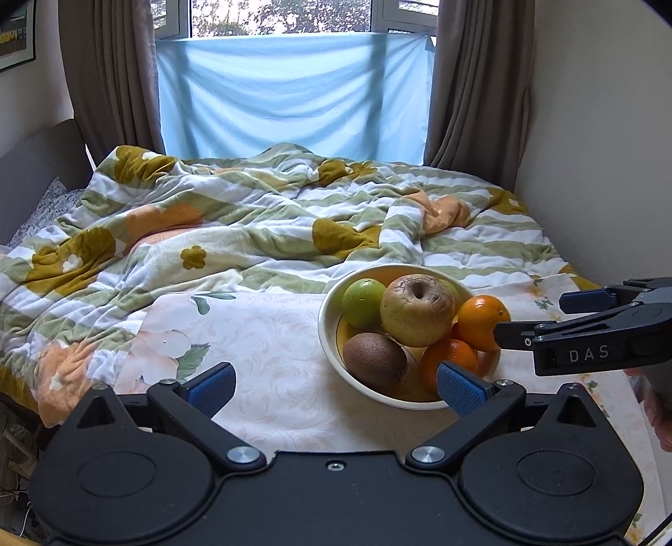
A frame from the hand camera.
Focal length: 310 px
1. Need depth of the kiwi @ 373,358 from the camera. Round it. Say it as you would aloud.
Eleven inches
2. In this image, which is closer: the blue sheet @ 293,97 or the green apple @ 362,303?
The green apple
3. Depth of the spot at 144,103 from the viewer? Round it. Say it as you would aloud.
Thirty-nine inches
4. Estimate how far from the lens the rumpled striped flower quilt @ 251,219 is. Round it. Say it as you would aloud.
Thirty-two inches
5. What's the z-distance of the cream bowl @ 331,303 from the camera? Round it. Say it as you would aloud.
Thirteen inches
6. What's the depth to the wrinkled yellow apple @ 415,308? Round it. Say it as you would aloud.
Ten inches
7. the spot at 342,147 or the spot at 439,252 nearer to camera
The spot at 439,252
